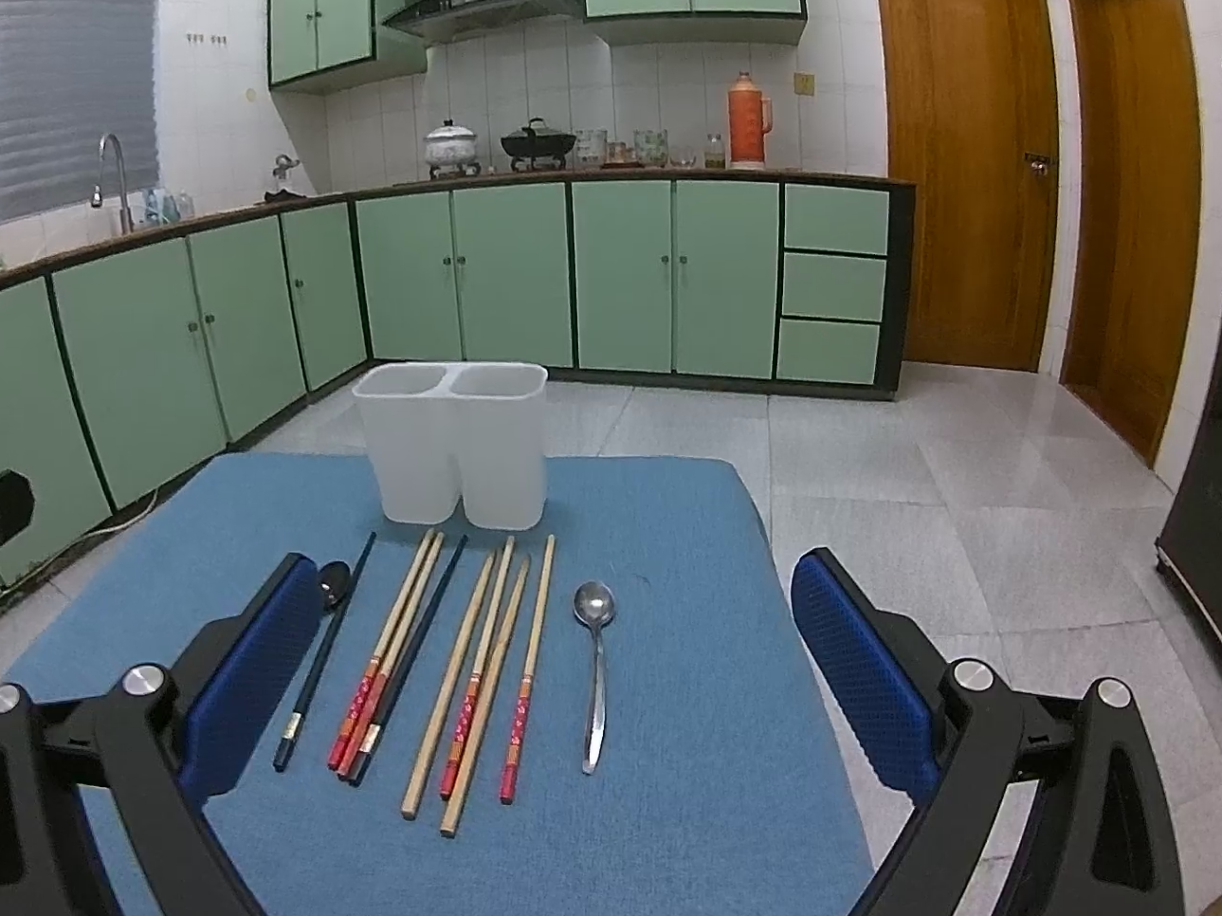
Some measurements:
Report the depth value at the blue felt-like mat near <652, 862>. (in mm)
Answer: About 196 millimeters.
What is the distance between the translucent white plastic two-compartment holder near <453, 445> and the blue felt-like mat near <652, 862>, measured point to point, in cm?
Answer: About 32.5 centimeters.
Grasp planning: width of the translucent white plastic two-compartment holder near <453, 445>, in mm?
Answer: About 143 millimeters.
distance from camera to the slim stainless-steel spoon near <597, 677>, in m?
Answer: About 0.312 meters.
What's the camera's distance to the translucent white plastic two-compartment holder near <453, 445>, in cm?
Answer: About 44.4 centimeters.
